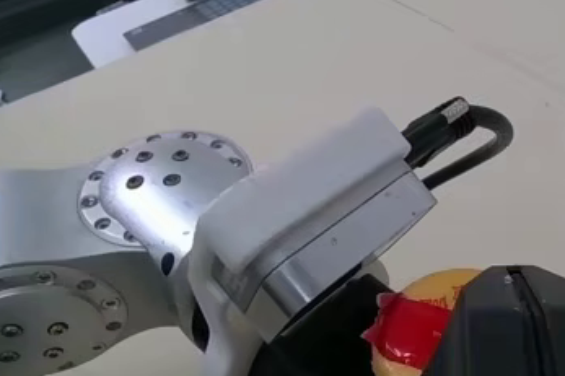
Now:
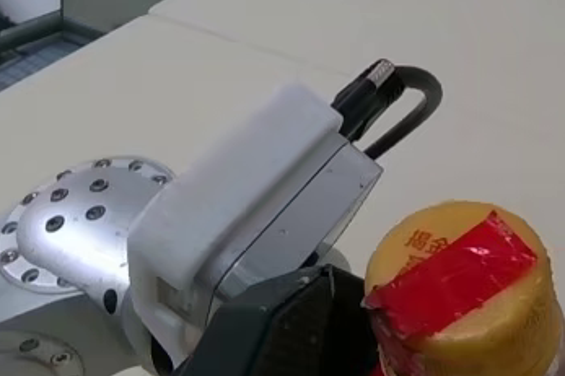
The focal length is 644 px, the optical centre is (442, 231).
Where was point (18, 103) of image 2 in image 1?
[207, 39]
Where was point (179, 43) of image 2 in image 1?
[359, 4]
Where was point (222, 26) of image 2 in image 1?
out of view
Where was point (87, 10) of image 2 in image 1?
out of view
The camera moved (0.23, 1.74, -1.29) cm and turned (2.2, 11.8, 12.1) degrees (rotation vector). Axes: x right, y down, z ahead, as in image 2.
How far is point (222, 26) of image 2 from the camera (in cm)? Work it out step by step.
Match in image 1: out of view, so can't triangulate
Estimated depth ≈ 61.7 cm
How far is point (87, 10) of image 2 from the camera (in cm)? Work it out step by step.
Match in image 1: out of view, so can't triangulate
Estimated depth ≈ 95.5 cm
